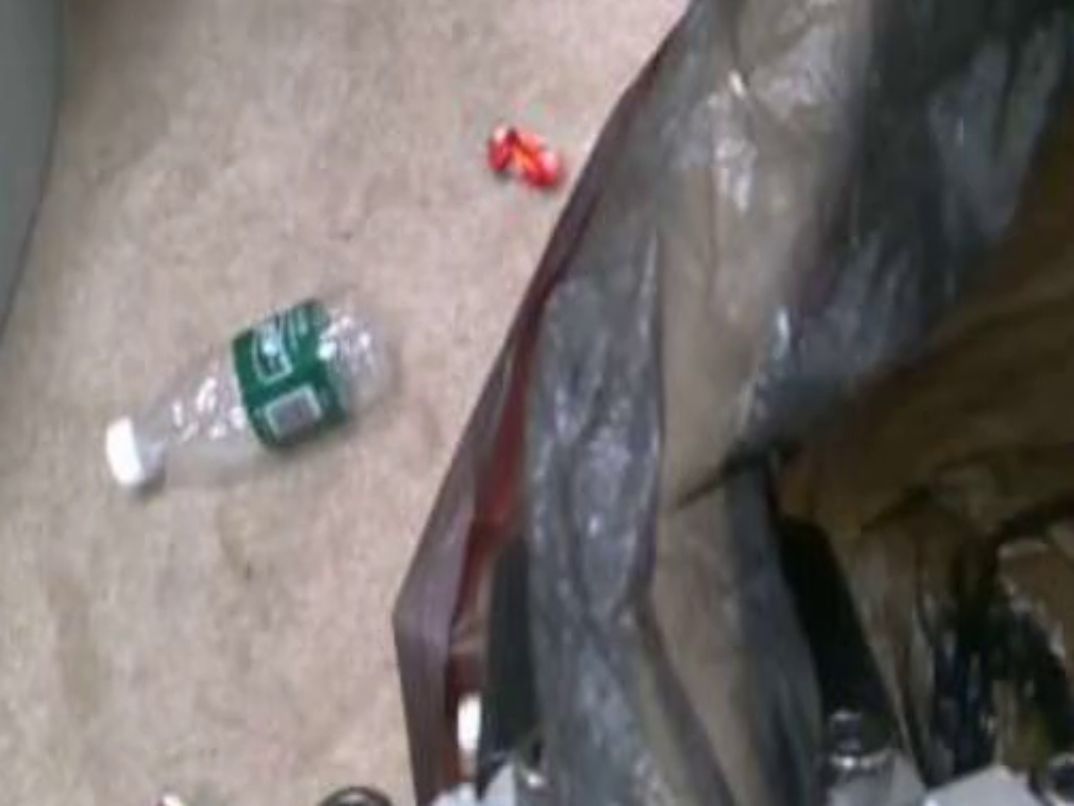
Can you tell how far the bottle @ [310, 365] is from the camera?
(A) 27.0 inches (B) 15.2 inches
(A) 27.0 inches
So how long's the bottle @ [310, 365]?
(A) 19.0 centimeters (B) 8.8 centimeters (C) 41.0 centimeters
(A) 19.0 centimeters
